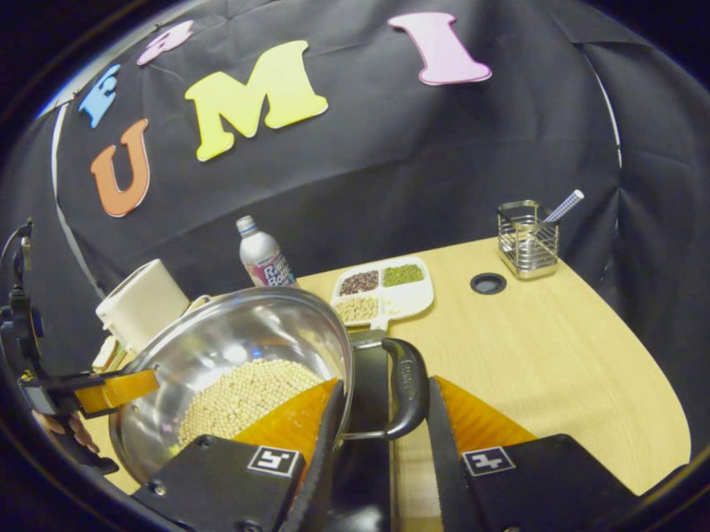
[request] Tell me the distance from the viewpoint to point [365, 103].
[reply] roughly 0.481 m
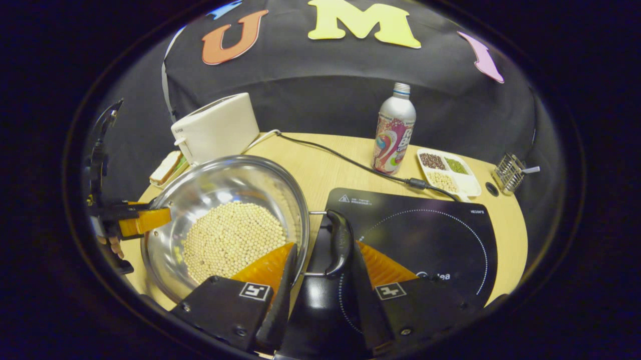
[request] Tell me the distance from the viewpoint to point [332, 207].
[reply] roughly 0.205 m
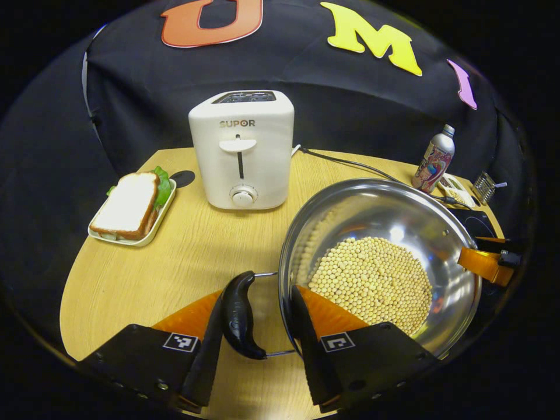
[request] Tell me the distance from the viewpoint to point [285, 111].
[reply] roughly 0.164 m
